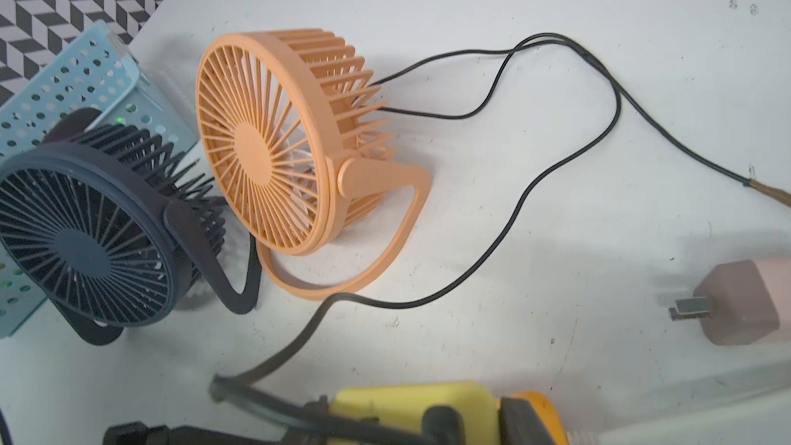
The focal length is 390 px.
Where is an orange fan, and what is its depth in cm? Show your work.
Location: (282, 149)
Opposite edges: (242, 33), (377, 276)
Apparent span = sqrt((377 - 242)^2 + (276 - 33)^2) = 278 px
Actual span: about 16.0 cm
Distance = focal length * actual span / apparent span = 390 * 16.0 / 278 = 22.4 cm
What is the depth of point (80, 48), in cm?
45.5
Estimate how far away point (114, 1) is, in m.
0.622
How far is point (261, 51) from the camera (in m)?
0.193
